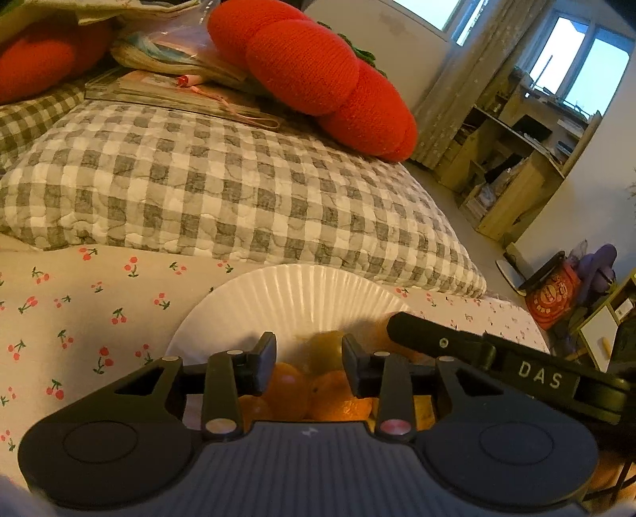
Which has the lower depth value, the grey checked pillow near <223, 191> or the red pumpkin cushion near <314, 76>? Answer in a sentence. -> Between the grey checked pillow near <223, 191> and the red pumpkin cushion near <314, 76>, the one more in the foreground is the grey checked pillow.
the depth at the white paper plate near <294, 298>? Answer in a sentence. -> The distance between the lens and the white paper plate near <294, 298> is 20.4 centimetres.
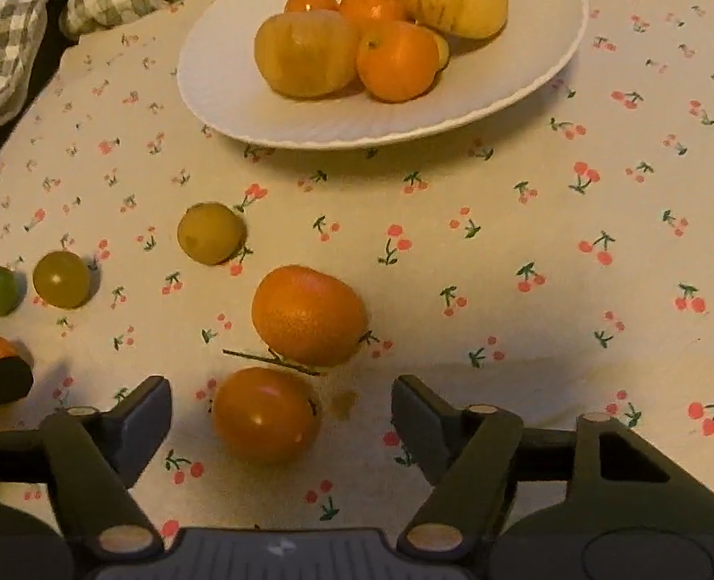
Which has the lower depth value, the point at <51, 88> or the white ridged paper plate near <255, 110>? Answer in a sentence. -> Between the point at <51, 88> and the white ridged paper plate near <255, 110>, the one more in the foreground is the white ridged paper plate near <255, 110>.
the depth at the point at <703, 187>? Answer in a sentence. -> The distance between the lens and the point at <703, 187> is 19.3 centimetres.
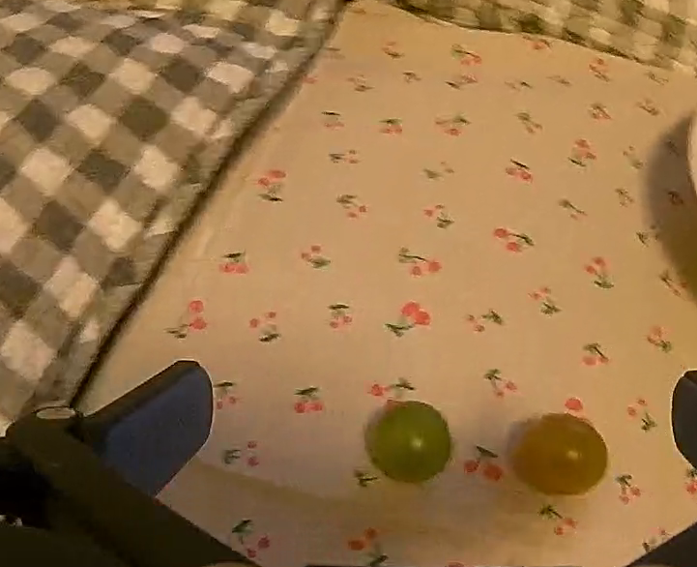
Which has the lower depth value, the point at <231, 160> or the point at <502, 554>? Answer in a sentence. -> Between the point at <231, 160> and the point at <502, 554>, the one more in the foreground is the point at <502, 554>.
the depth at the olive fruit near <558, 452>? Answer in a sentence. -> The distance between the lens and the olive fruit near <558, 452> is 23.5 centimetres.
